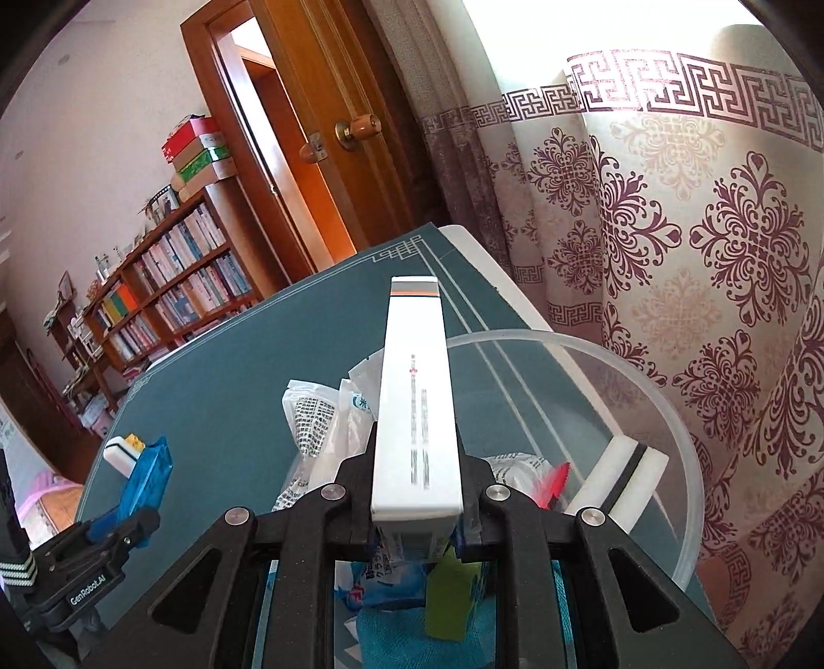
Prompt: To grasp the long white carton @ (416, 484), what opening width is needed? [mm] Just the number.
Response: 20

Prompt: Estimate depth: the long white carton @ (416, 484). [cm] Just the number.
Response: 7.1

